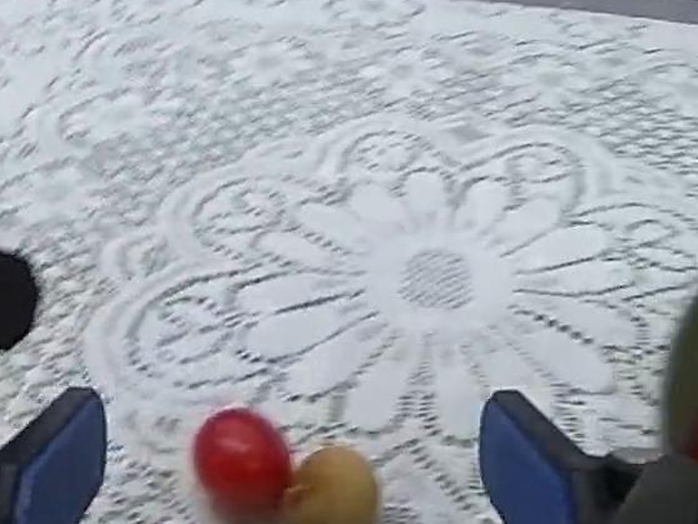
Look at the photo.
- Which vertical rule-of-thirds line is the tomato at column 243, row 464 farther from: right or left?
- Right
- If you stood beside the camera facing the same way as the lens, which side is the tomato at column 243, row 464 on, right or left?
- Left
